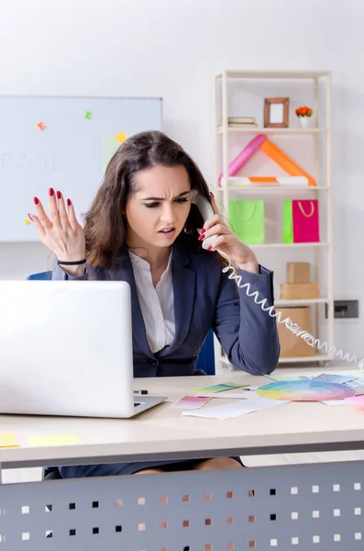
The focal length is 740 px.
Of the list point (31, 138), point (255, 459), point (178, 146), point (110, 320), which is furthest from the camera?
point (31, 138)

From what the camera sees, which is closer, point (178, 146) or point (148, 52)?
point (178, 146)

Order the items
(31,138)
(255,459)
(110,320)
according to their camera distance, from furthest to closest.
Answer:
(31,138)
(255,459)
(110,320)

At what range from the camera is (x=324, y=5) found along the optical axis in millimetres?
4902

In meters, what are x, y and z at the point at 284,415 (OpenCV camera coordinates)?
(0.19, 0.25, 1.35)

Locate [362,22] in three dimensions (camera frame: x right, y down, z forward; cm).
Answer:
(120, -167, 494)

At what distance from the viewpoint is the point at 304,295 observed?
15.7ft

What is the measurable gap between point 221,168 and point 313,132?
2.11 ft

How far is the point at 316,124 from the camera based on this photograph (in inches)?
193

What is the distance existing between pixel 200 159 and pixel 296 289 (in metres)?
1.05

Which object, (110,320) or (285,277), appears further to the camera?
(285,277)

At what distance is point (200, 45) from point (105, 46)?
0.61 metres

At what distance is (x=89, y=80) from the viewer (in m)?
4.65

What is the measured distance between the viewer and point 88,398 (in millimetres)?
1337

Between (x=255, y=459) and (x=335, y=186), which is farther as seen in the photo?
(x=335, y=186)

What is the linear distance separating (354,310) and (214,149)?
1.44 m

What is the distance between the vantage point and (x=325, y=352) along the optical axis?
4914mm

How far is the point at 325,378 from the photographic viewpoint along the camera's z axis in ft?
5.61

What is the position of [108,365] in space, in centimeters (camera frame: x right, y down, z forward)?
(-13, 16, 131)

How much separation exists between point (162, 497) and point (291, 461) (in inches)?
80.7

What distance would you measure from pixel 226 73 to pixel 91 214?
283 centimetres

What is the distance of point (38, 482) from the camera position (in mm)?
1217

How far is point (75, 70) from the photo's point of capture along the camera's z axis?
15.2 feet
